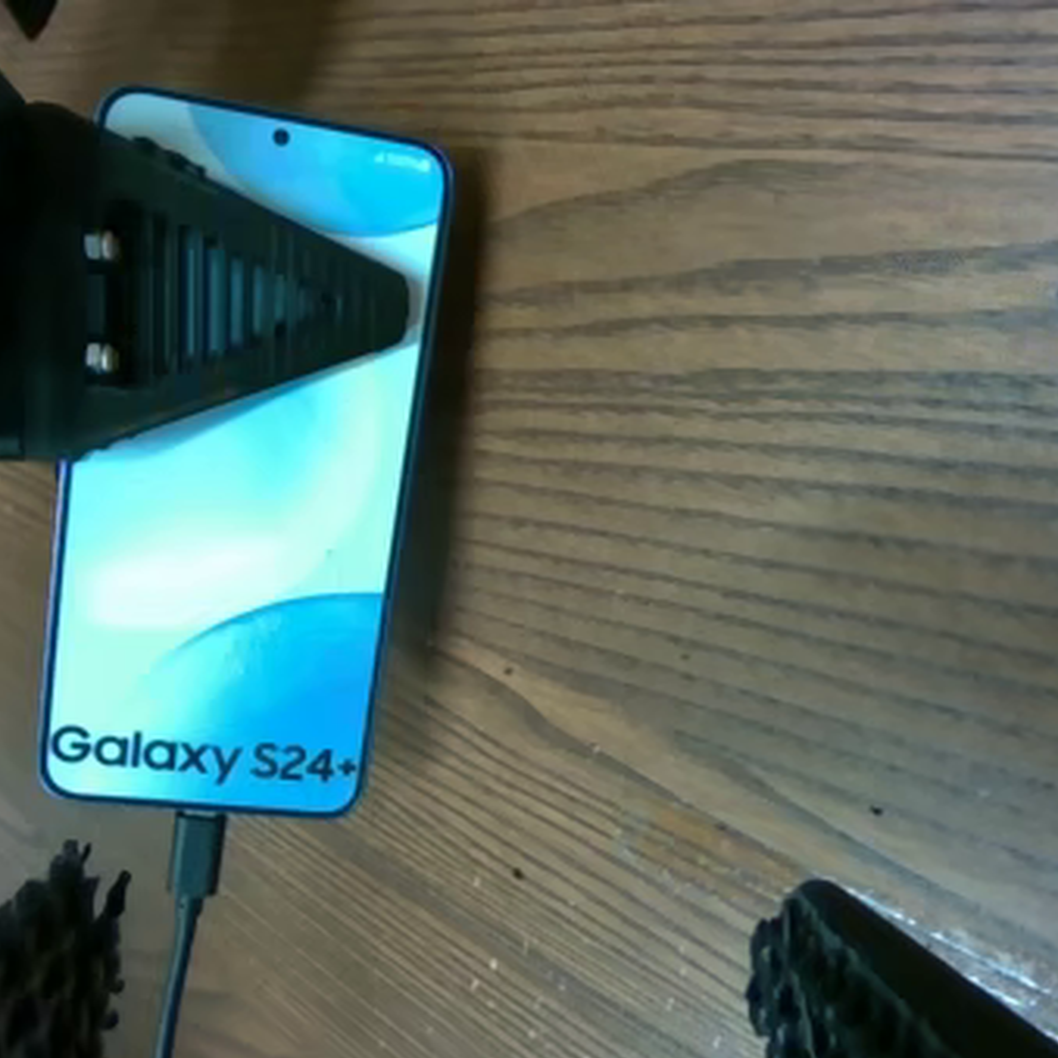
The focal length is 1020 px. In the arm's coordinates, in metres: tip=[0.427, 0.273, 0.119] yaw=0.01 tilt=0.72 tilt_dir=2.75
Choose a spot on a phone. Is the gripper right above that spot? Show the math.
Phone: pixel (235, 513)
Spot straight below the gripper: (886, 654)
Gap right in the picture ~ -0.129 m
Gap up in the picture ~ 0.021 m
Picture right, in the arm's axes = (cos(yaw), sin(yaw)) = (cos(0.01), sin(0.01)) = (1.000, 0.010)
Picture up, in the arm's axes = (-sin(yaw), cos(yaw)) = (-0.010, 1.000)
Move = gap right * picture right + gap up * picture up = -0.129 * (1.000, 0.010) + 0.021 * (-0.010, 1.000) = (-0.129, 0.020) m
Target = tip + move = (0.427, 0.273) + (-0.129, 0.020) = (0.298, 0.293) m
Length of the move = sqrt((-0.129)**2 + 0.020**2) = 0.131 m
Lined up (within 0.02 m)? 0.131 >= 0.02, so no
